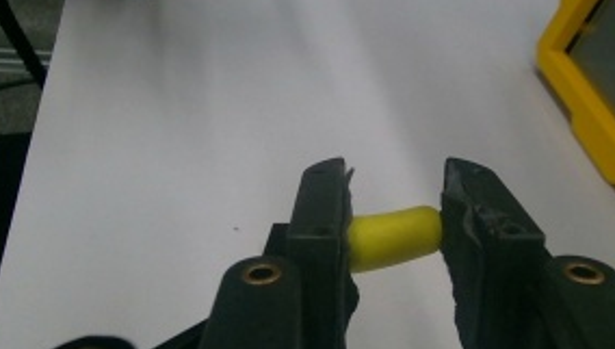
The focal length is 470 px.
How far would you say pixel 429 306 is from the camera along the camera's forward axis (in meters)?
0.212

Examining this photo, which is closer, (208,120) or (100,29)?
(208,120)

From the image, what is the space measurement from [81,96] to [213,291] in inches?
5.18

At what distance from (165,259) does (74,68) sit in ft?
0.429

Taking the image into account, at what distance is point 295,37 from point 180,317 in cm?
20.6

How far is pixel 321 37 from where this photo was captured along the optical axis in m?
0.332

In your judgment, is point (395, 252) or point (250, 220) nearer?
point (395, 252)

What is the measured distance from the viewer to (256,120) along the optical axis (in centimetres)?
27.0

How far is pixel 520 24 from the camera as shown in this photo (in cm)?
40.6

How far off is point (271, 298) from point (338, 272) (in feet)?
0.048

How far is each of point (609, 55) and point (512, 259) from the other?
0.299 meters

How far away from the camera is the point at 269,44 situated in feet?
1.041

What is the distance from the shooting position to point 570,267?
6.7 centimetres

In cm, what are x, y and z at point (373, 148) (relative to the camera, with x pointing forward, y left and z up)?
(27.2, -3.9, 1.5)

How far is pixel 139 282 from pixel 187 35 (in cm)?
17.0

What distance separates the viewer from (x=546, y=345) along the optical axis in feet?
0.223

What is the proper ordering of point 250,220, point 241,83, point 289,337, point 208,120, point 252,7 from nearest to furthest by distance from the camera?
1. point 289,337
2. point 250,220
3. point 208,120
4. point 241,83
5. point 252,7

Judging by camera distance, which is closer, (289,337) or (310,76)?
(289,337)

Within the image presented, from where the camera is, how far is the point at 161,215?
0.724 ft

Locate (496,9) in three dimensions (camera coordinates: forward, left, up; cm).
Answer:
(41.6, -17.5, 15.2)

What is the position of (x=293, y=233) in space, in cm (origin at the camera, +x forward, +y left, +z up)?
(7.7, 0.2, -0.9)

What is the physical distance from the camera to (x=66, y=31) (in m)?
0.288

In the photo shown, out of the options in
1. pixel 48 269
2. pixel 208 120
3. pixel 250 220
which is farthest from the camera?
pixel 208 120
